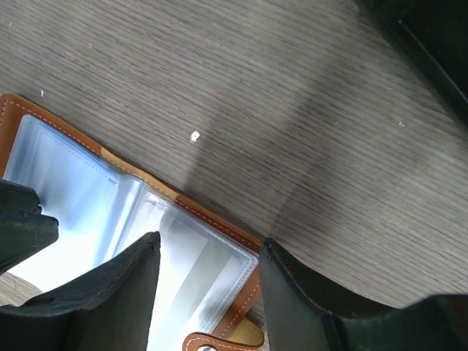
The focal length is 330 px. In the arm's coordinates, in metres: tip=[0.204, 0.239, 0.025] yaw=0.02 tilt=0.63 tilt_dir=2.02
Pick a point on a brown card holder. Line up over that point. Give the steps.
Brown card holder: pixel (236, 339)
Going straight down, the gripper lands at: (213, 235)
Gap right in the image: about 0.013 m
Gap up in the image: about -0.053 m
Image right, in the arm's axes = (cos(yaw), sin(yaw)) = (cos(0.02), sin(0.02)) = (1.000, 0.020)
Image up, in the arm's axes = (-sin(yaw), cos(yaw)) = (-0.020, 1.000)
Move = gap right * image right + gap up * image up = 0.013 * (1.000, 0.020) + (-0.053) * (-0.020, 1.000) = (0.014, -0.053) m
Goal = tip + move = (0.204, 0.239) + (0.014, -0.053) = (0.218, 0.186) m
Distance to move = sqrt(0.014^2 + (-0.053)^2) = 0.055 m
Lined up before the move (within 0.02 m)? 0.055 >= 0.02, so no
